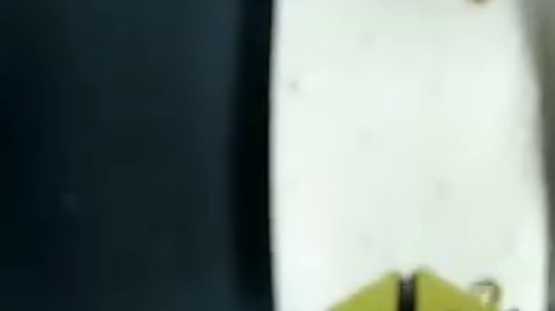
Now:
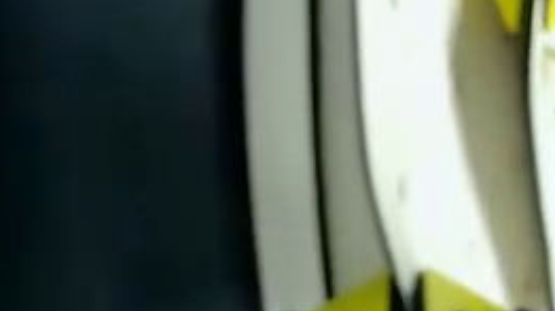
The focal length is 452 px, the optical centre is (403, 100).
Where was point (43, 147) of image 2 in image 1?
[162, 127]
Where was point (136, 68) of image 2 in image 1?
[218, 90]
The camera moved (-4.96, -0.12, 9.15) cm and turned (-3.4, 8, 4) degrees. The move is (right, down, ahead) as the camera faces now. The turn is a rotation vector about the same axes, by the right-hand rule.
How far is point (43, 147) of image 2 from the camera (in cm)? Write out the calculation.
Match in image 1: (162, 127)
Lens distortion: too large to triangulate
Depth ≈ 8.9 cm
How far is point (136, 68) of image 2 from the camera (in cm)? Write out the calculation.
Match in image 1: (218, 90)
Lens distortion: too large to triangulate
Depth ≈ 11.3 cm
